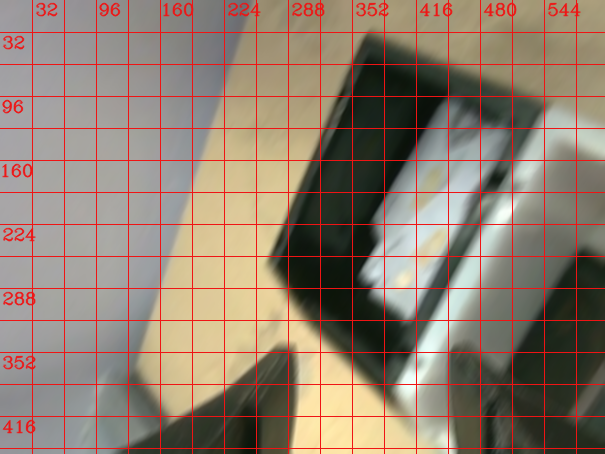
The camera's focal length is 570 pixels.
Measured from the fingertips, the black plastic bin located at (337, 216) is 20.8 centimeters away.
